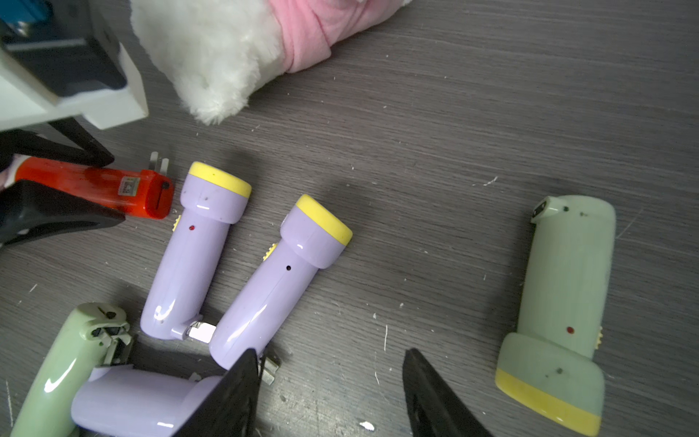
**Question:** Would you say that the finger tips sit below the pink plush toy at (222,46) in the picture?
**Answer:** yes

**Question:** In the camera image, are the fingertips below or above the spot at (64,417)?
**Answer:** above

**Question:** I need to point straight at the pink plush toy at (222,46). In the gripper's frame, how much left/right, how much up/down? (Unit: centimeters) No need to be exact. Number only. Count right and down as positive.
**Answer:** [-7, -11]

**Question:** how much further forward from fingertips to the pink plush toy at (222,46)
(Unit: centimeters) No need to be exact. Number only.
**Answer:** 11

